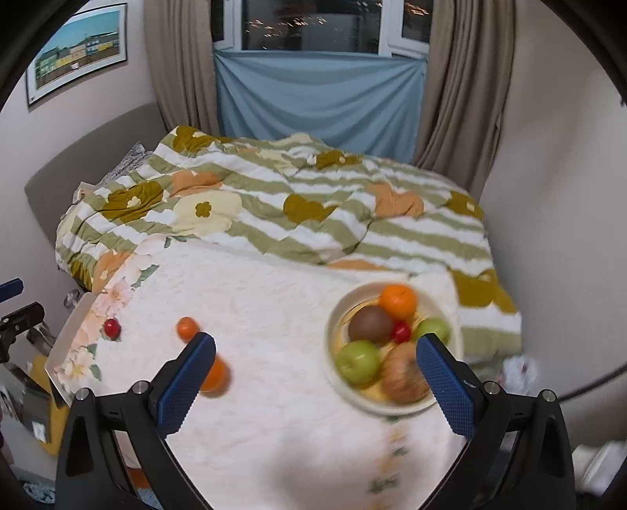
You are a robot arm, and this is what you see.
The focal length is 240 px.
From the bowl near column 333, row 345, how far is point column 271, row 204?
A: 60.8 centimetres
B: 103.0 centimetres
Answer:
A: 60.8 centimetres
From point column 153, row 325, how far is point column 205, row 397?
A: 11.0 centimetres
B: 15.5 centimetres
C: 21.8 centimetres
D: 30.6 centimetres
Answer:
B: 15.5 centimetres
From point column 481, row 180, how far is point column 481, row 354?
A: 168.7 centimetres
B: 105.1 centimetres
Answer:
B: 105.1 centimetres
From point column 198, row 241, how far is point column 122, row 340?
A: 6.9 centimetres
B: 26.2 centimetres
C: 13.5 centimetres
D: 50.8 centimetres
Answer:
B: 26.2 centimetres
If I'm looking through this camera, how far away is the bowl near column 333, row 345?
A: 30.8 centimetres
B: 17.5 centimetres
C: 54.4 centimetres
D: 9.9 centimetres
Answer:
A: 30.8 centimetres
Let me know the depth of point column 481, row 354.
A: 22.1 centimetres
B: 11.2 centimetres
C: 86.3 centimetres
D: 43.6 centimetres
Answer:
D: 43.6 centimetres
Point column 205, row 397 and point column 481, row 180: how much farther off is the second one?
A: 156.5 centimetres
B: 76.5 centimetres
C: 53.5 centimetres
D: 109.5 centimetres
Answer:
B: 76.5 centimetres
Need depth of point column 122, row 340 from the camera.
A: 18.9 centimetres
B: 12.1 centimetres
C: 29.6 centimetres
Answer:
C: 29.6 centimetres
